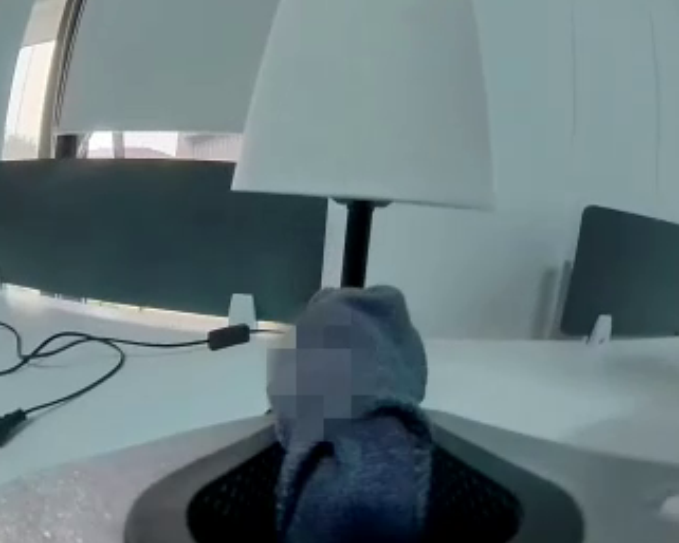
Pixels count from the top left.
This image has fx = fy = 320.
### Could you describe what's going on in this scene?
A bluish-grey piece of fabric is at the dark gripper in the foreground, in front of a lamp with a white shade and a black stem. A black cord with a small inline piece lies on the white table to the left. Behind are dark panels, a pale wall and a window with its blind mostly lowered.

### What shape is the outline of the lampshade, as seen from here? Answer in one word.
Trapezoid

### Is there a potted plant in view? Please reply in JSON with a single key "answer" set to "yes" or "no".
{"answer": "no"}

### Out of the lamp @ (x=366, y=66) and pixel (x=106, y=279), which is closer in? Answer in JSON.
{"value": "lamp @ (x=366, y=66)"}

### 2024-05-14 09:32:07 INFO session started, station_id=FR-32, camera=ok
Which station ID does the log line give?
FR-32

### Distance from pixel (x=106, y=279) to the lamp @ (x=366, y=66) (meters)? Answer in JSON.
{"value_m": 0.539}

